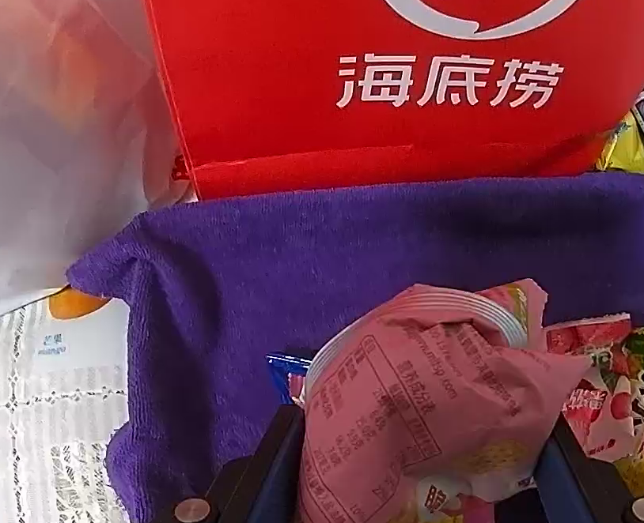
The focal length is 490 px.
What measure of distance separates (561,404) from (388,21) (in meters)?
0.14

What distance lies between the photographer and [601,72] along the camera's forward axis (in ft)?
0.60

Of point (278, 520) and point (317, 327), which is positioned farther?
point (317, 327)

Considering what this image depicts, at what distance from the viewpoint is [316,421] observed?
0.10 m

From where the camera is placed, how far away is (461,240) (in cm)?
23.7

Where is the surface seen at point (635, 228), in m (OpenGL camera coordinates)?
(0.179, 0.022, -0.238)

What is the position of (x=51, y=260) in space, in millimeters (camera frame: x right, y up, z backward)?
(-127, 2, -201)

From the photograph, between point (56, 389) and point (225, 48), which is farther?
point (56, 389)

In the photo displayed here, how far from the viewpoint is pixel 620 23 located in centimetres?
15.7

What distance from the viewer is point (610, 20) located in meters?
0.15

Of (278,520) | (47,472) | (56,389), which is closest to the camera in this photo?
(278,520)

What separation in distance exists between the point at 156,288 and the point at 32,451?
0.342 ft

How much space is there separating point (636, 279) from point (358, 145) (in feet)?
0.56

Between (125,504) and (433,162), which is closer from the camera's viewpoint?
(125,504)

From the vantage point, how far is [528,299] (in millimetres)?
117

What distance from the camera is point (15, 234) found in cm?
17.4

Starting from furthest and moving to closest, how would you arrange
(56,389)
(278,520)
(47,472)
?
(56,389), (47,472), (278,520)

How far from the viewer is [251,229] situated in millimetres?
220

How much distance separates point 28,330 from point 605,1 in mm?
306

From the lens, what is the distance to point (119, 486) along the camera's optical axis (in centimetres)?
16.2

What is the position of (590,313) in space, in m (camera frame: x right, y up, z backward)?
(0.139, -0.026, -0.224)

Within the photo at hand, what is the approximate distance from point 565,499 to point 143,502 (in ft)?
0.46

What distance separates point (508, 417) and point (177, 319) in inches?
5.98
